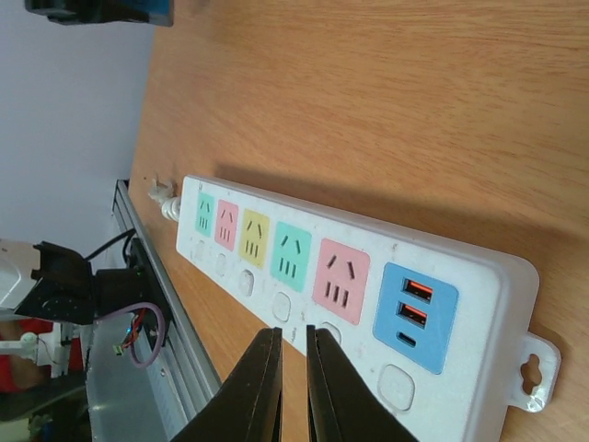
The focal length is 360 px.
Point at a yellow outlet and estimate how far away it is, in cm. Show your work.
Pixel: (256, 223)
Opposite edges: (251, 262), (257, 213)
Apparent size = √((257 − 251)² + (262 − 213)²) = 49 px
Physical size ≈ 3.3 cm
Distance = focal length × physical size / apparent size = 360 × 3.3 / 49 = 24.2 cm
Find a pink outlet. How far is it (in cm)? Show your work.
Pixel: (342, 266)
Opposite edges: (335, 313), (346, 246)
Apparent size = √((346 − 335)² + (313 − 246)²) = 68 px
Physical size ≈ 3.3 cm
Distance = focal length × physical size / apparent size = 360 × 3.3 / 68 = 17.5 cm
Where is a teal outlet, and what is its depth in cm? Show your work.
Pixel: (289, 266)
Opposite edges: (286, 284), (294, 227)
Apparent size = √((294 − 286)² + (284 − 227)²) = 58 px
Physical size ≈ 3.3 cm
Distance = focal length × physical size / apparent size = 360 × 3.3 / 58 = 20.5 cm
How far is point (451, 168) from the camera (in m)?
0.16
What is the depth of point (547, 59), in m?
0.13
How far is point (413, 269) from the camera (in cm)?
14.0
